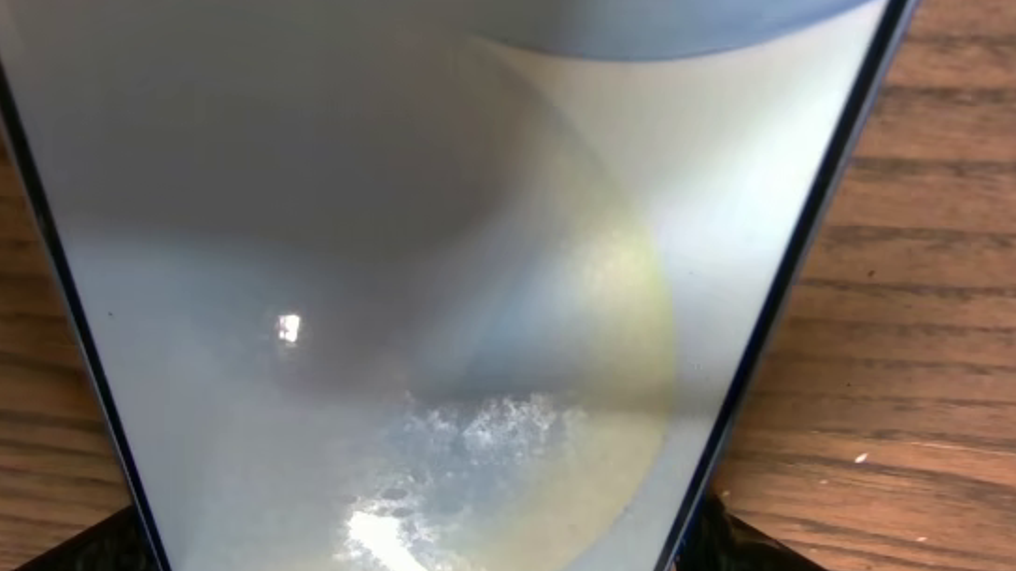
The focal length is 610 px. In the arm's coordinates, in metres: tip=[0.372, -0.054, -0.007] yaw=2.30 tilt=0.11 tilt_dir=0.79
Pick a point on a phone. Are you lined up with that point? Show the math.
Phone: pixel (426, 208)
Going straight down, the gripper lands at: (428, 538)
Offset right in the picture ≈ 0.000 m
Offset up in the picture ≈ 0.057 m
Picture right, in the arm's axes = (cos(yaw), sin(yaw)) = (cos(2.30), sin(2.30)) = (-0.666, 0.746)
Picture up, in the arm's axes = (-sin(yaw), cos(yaw)) = (-0.746, -0.666)
Move = offset right · picture right + offset up · picture up = 0.000 · (-0.666, 0.746) + 0.057 · (-0.746, -0.666) = (-0.043, -0.038) m
Goal = tip + move = (0.372, -0.054) + (-0.043, -0.038) = (0.329, -0.092) m
Distance to move = √((-0.043)² + (-0.038)²) = 0.057 m
Lined up (within 0.02 m)? 0.057 ≥ 0.02, so no
